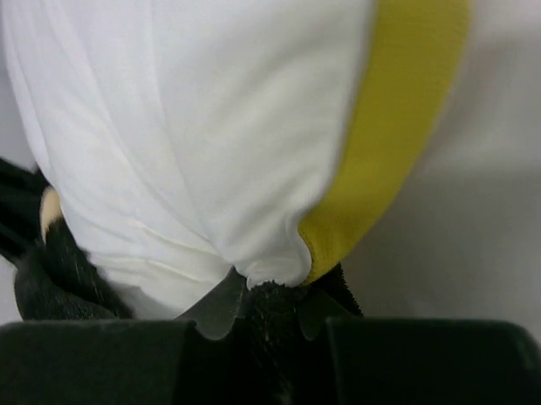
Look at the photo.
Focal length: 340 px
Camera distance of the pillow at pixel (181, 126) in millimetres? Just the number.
136
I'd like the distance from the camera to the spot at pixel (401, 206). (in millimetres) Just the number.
140
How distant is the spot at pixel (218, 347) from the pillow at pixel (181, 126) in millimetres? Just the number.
108
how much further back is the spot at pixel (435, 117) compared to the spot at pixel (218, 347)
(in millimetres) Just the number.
79
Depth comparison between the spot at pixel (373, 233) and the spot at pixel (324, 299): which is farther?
spot at pixel (373, 233)
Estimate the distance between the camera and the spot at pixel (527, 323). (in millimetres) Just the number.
111
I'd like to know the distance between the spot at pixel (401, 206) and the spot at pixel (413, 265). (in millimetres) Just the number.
24
